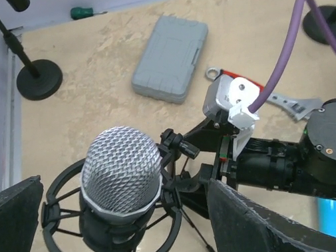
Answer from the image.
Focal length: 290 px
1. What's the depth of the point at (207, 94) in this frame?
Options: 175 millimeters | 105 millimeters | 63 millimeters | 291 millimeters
291 millimeters
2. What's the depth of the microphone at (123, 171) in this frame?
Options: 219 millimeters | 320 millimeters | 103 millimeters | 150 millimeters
150 millimeters
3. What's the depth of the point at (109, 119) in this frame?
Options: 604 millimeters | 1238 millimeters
604 millimeters
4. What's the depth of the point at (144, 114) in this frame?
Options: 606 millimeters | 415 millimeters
606 millimeters
